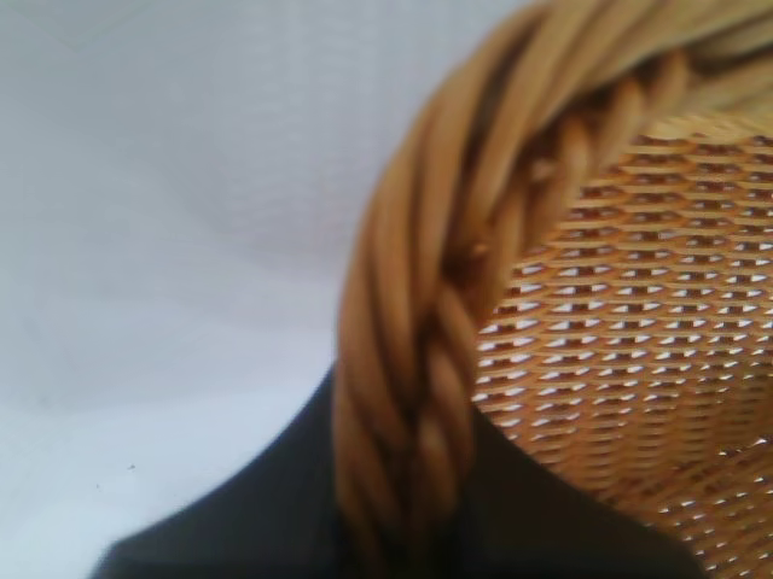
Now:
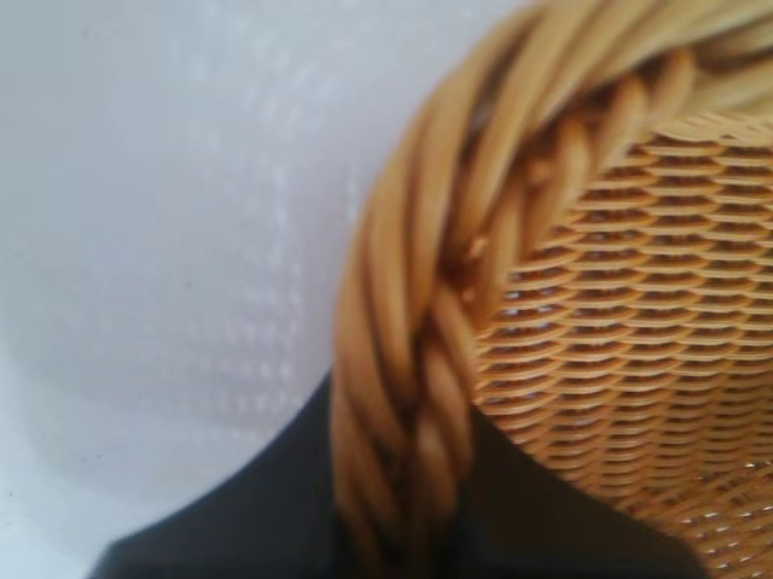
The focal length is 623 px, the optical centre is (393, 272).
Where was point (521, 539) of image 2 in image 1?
on the gripper
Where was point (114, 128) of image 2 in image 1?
[176, 39]
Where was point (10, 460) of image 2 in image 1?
[41, 290]
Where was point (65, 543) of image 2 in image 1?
[66, 376]
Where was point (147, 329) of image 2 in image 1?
[169, 201]
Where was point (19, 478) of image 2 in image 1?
[44, 308]
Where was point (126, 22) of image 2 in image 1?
out of view
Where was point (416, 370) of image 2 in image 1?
moved
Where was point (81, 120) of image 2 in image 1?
[154, 28]
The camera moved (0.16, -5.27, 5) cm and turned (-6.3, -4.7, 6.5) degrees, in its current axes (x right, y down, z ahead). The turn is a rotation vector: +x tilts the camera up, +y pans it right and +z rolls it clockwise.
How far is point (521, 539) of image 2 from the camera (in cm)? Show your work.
Match in image 1: it moves with the camera, so can't triangulate
Estimated depth ≈ 5.9 cm
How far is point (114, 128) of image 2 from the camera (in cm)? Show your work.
Match in image 1: (176, 39)
Lens distortion: small
Corrected for the turn = (176, 39) rotated by (6.3, 4.7, -6.5) degrees = (194, -11)
Shift in y = -11 − 128 = -139 px
Pixels from centre = -11 − 272 = -283 px
Depth = (focal length × move down − pixels from centre × move ahead) ÷ shift = (623 × (-5.27) − (-283) × 5) ÷ (-139) = (-3283.21 − (-1415)) ÷ (-139) = -1868.21 ÷ (-139) = 13.4 cm
